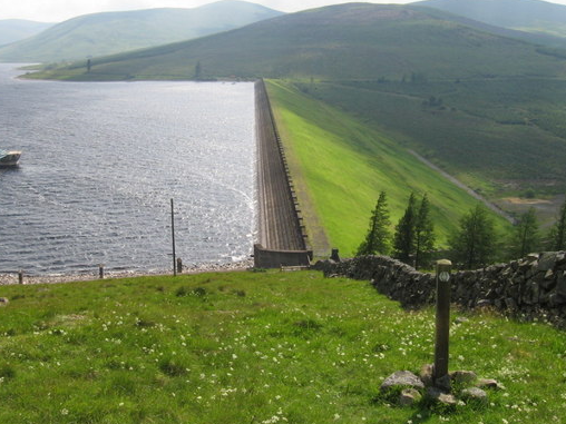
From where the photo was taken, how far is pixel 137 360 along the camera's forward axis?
13.2 metres

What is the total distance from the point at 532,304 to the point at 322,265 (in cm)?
3101

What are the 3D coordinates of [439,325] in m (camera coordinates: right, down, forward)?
(3.42, 2.48, 11.44)

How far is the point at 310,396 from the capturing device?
38.6ft

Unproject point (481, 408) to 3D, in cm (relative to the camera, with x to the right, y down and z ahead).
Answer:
(404, 400, 1071)

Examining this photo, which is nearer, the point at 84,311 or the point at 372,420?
the point at 372,420

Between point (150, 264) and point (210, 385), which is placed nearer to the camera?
point (210, 385)

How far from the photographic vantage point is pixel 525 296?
54.5 feet

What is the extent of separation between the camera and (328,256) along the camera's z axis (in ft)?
193

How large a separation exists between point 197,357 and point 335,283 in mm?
19814

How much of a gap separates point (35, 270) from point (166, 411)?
57.4m

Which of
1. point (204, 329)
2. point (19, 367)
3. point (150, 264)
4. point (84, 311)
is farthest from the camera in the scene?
point (150, 264)

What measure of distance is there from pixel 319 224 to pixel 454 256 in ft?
57.2

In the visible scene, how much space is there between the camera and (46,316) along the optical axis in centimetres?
1826

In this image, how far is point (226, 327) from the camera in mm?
16744

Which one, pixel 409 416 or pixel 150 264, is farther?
pixel 150 264

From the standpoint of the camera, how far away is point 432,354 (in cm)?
1350

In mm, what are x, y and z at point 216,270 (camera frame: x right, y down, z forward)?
(-7842, 6971, 60772)

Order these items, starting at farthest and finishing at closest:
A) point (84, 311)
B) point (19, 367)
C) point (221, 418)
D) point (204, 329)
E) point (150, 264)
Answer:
point (150, 264) > point (84, 311) > point (204, 329) > point (19, 367) > point (221, 418)

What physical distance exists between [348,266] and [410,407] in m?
26.5

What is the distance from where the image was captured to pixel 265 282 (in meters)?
36.6

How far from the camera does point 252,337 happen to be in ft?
51.4

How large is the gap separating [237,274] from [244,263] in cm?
2050
